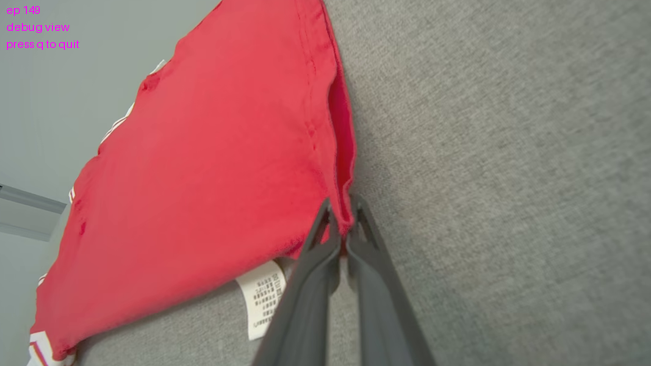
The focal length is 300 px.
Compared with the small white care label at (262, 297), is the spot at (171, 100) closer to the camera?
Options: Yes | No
No
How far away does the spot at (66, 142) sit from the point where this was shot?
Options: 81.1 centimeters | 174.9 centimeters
81.1 centimeters
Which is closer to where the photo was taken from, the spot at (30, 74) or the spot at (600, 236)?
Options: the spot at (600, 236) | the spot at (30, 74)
the spot at (600, 236)
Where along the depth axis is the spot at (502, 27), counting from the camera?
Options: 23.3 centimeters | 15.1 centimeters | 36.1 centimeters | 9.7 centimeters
9.7 centimeters
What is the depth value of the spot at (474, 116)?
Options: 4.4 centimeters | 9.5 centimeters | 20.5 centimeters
9.5 centimeters
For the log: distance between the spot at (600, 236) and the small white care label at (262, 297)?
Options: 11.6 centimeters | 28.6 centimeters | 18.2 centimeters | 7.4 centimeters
11.6 centimeters
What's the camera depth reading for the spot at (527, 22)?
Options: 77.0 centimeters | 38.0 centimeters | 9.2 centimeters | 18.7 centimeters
9.2 centimeters
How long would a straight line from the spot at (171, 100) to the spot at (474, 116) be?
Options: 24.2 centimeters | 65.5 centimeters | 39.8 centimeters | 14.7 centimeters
24.2 centimeters
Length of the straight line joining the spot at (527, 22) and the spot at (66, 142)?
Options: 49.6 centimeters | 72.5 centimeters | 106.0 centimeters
106.0 centimeters
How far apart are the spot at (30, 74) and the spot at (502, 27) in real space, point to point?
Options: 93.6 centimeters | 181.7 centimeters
93.6 centimeters
